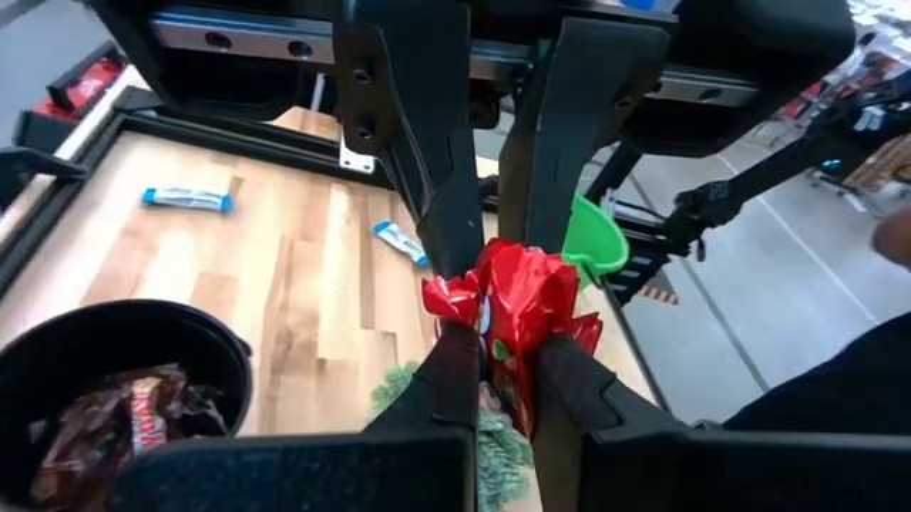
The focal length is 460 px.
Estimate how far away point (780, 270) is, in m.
3.19
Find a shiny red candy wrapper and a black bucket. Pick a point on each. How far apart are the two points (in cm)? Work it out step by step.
Shiny red candy wrapper: pixel (510, 297), depth: about 9.7 cm
Black bucket: pixel (108, 339), depth: about 33.0 cm
Offset across the image: about 26.8 cm
Depth offset = 33.0 - 9.7 = 23.3 cm
Distance = sqrt(offset across the image^2 + depth offset^2) = sqrt(26.8^2 + 23.3^2) = 35.5 cm
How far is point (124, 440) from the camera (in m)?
0.31
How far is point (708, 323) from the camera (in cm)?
239.7
